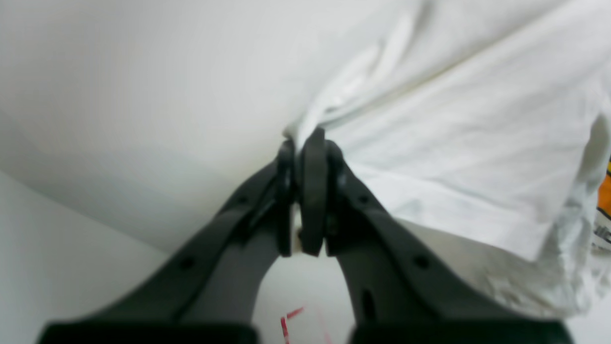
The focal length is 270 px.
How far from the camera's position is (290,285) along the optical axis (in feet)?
1.93

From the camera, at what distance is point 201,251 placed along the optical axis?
2.57 inches

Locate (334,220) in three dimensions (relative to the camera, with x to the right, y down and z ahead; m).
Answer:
(0.010, 0.017, 0.096)

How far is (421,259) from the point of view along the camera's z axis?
0.06 meters

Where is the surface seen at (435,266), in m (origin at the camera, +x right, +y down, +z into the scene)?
(0.030, 0.022, 0.062)

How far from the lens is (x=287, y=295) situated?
0.57 meters

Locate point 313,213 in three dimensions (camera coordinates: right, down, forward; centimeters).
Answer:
(0.3, 1.4, 9.1)

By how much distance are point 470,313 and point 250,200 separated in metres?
0.06

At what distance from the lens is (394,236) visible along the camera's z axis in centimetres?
7.1

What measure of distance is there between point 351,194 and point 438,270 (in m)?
0.04

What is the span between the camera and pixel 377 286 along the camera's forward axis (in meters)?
0.07

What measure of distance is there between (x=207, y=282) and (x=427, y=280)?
0.154 ft

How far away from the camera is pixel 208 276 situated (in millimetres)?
59

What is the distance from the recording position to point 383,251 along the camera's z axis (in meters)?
0.07

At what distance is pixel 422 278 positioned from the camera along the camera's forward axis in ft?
0.19

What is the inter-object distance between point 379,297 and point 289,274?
56.9cm
